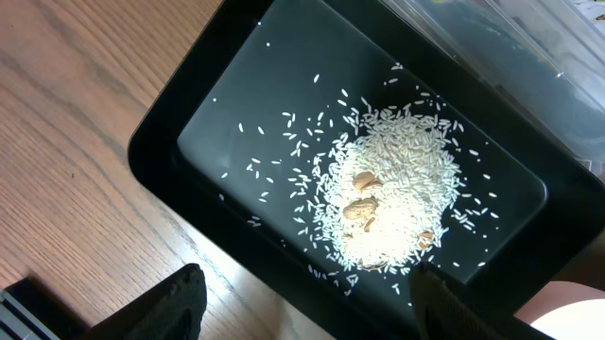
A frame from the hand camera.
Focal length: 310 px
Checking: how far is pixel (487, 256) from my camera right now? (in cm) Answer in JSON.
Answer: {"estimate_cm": 23.3}
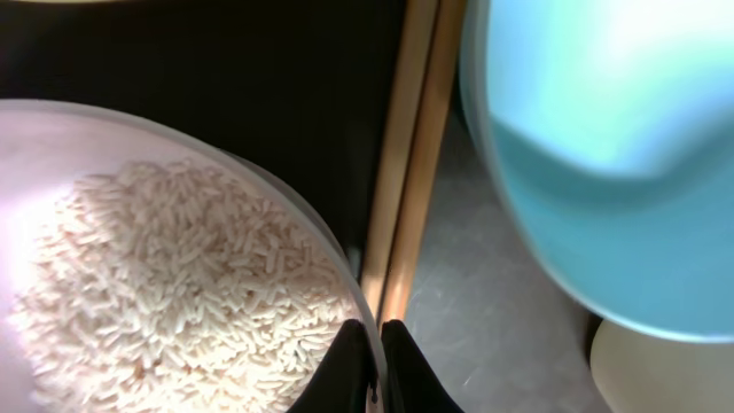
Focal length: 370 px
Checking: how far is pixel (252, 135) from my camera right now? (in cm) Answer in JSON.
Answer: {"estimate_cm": 10.3}
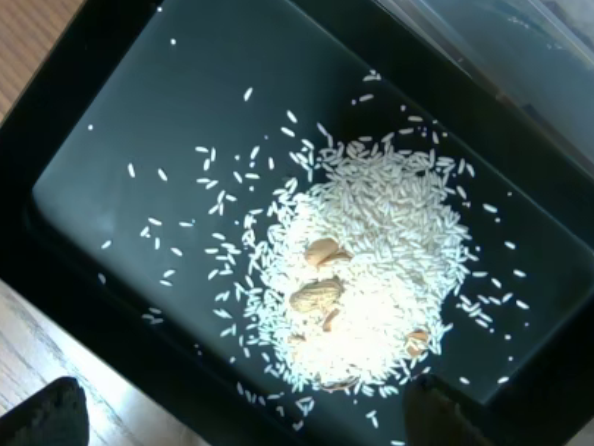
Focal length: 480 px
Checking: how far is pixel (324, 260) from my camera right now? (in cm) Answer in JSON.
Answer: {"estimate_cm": 23.3}
